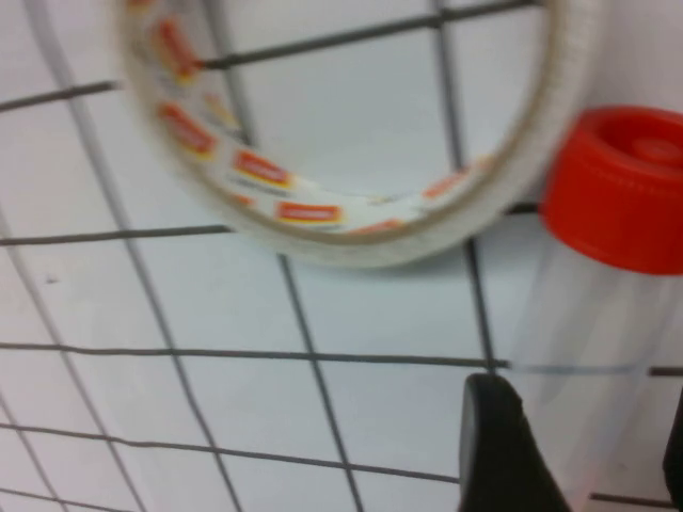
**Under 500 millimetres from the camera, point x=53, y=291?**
yep

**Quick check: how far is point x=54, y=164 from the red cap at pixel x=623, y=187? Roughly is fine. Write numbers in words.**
one hundred fifty-seven millimetres

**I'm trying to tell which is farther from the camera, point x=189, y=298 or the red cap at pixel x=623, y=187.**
point x=189, y=298

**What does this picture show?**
It shows a roll of tape and a clear, red-capped container on a white surface with dark grid lines, with black gripper fingers at the edge.

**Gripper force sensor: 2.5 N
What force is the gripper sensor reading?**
The gripper force sensor reads 2.5 N.

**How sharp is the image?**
Somewhat blurry and soft.

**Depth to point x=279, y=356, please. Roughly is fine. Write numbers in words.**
one hundred ninety-three millimetres

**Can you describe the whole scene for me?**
A roll of tape with red and yellow logos printed inside its core lies on a white surface crossed by a grid of dark lines. Next to it is a clear container with a red lid. Dark gripper fingers reach in from the bottom right.

